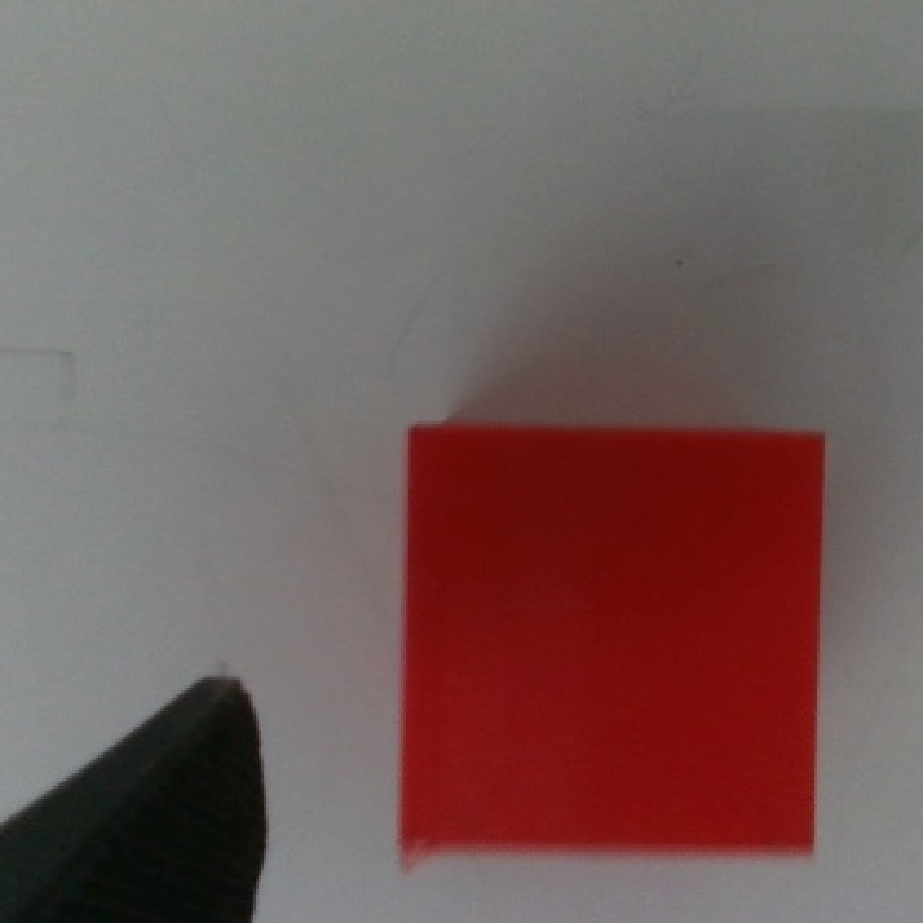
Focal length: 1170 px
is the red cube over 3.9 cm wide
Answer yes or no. yes
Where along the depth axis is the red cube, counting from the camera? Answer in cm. 14.4
